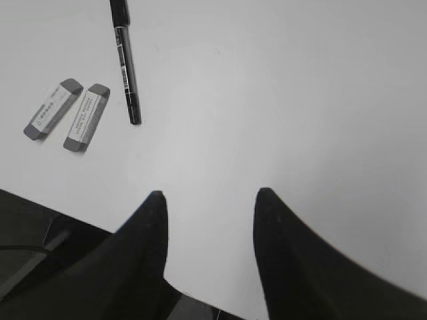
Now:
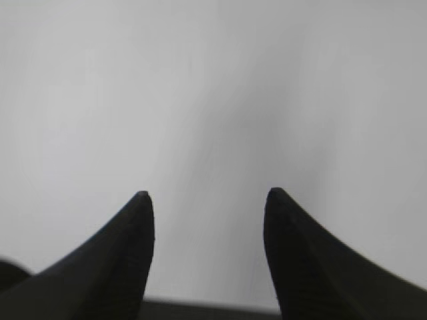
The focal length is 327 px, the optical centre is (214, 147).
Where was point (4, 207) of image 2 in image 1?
[142, 177]
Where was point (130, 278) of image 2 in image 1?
on the gripper
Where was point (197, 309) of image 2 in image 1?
out of view
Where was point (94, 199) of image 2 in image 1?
[221, 179]
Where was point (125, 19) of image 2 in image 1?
[267, 15]
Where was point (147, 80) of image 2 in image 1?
[282, 67]
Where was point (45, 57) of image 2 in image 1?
[197, 47]
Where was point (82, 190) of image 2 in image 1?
[211, 168]
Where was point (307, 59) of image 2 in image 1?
out of view
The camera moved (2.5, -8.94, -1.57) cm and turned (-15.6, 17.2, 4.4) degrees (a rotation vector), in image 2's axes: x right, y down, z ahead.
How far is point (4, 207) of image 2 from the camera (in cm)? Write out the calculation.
Match in image 1: (142, 177)
Lens distortion: small
Without the rotation = (142, 177) rotated by (15.6, -17.2, -4.4) degrees = (25, 95)
Disparity in y = 95 − 207 = -112 px
Pixels from centre = 95 − 147 = -52 px
Depth = (focal length × move down − pixels from centre × move ahead) / disparity = (327 × (-8.94) − (-52) × (-1.57)) / (-112) = (-2923.38 − 81.64) / (-112) = -3005.02 / (-112) = 26.8 cm
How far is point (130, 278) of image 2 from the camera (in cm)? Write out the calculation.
Match in image 1: it moves with the camera, so can't triangulate
Depth by eye ≈ 8.8 cm
